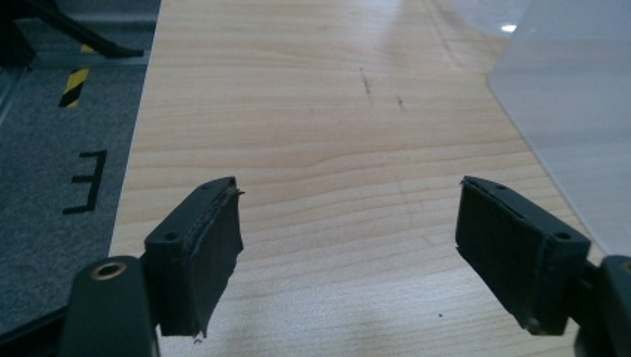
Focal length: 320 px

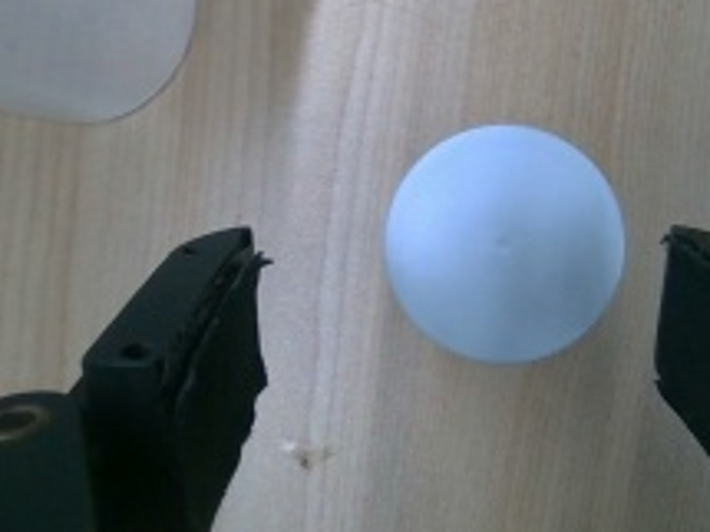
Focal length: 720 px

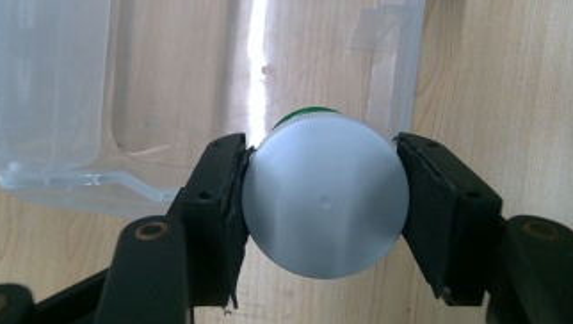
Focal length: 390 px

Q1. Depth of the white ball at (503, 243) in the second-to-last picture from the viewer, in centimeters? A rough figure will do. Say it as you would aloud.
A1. twelve centimetres

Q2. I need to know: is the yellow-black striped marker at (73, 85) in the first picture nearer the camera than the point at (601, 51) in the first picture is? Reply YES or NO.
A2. NO

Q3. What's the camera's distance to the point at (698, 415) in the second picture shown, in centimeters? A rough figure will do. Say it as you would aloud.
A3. nine centimetres

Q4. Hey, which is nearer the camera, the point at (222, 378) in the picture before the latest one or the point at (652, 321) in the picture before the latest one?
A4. the point at (222, 378) in the picture before the latest one

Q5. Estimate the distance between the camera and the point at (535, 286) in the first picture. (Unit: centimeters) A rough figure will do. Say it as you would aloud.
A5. seven centimetres

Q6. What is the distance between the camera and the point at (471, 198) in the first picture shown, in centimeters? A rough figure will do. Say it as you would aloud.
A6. nine centimetres

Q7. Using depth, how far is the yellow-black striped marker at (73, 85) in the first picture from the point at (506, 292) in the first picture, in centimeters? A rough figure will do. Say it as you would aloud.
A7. one hundred thirty-five centimetres

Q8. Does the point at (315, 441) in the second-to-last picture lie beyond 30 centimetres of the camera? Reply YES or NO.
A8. NO

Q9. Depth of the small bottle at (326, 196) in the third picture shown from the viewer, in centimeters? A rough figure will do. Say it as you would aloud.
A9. eight centimetres

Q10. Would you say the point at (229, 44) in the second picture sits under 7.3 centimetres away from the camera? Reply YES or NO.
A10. NO

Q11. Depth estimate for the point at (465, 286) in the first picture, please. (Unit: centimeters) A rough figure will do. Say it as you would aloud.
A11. fifteen centimetres

